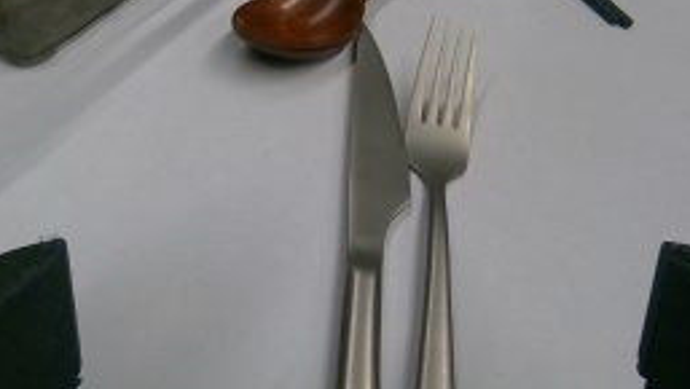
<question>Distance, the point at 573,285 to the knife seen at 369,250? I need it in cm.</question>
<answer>Straight-line distance, the point at 573,285 to the knife seen at 369,250: 6.5 cm.</answer>
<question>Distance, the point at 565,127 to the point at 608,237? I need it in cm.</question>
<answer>Straight-line distance, the point at 565,127 to the point at 608,237: 5.4 cm.</answer>
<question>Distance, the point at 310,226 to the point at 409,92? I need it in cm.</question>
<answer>Straight-line distance, the point at 310,226 to the point at 409,92: 8.2 cm.</answer>
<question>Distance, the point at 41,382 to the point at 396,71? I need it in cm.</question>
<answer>Straight-line distance, the point at 41,382 to the point at 396,71: 19.5 cm.</answer>
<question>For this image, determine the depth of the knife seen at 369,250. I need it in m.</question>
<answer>Looking through the camera, the knife seen at 369,250 is about 0.175 m away.</answer>
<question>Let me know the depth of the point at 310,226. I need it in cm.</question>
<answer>Relative to the camera, the point at 310,226 sits at a depth of 18.3 cm.</answer>
